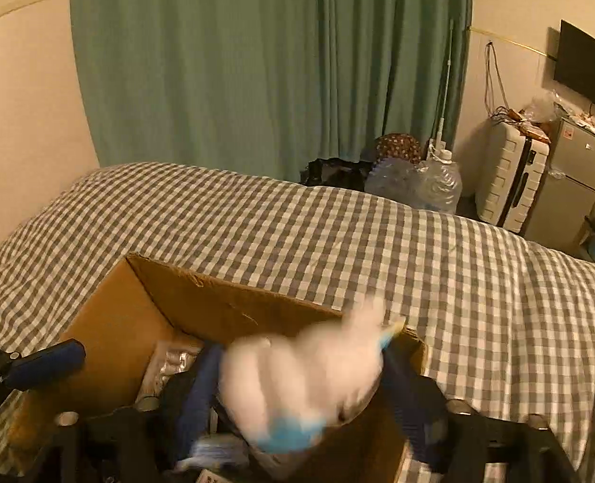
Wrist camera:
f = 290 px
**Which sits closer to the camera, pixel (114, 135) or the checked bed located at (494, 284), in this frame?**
the checked bed located at (494, 284)

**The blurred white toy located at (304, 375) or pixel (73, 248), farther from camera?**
I think pixel (73, 248).

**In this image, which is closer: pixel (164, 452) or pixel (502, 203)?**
Closer: pixel (164, 452)

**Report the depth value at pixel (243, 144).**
It's 119 centimetres away.

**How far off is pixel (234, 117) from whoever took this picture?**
Close to 108 centimetres.

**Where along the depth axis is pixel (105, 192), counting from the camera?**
Depth: 41 centimetres.

